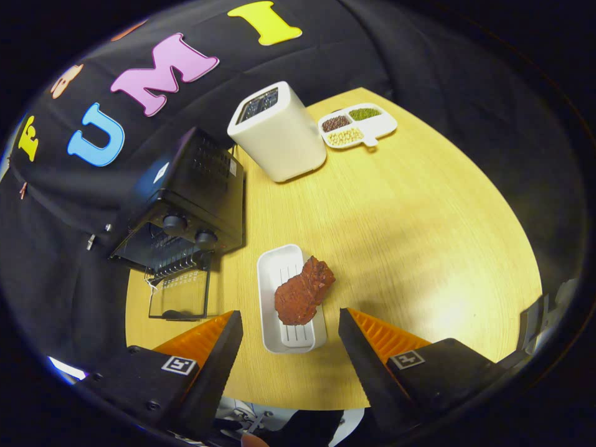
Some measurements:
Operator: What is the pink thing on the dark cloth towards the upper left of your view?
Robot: It's a pink letter M.
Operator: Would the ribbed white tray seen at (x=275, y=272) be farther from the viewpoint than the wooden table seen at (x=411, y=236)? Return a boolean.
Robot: true
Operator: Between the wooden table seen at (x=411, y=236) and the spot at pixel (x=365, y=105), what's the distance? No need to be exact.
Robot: The distance is about 40 centimetres.
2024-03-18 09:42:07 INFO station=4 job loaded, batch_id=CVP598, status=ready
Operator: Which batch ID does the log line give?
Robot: The batch ID in the log line is CVP598.
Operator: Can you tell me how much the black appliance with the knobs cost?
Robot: I can't tell its price from what I see.
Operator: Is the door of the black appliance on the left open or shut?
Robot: Open
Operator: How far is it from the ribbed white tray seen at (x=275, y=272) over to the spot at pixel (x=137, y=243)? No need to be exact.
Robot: About 40 centimetres.
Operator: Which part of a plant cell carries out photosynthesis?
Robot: The chloroplast
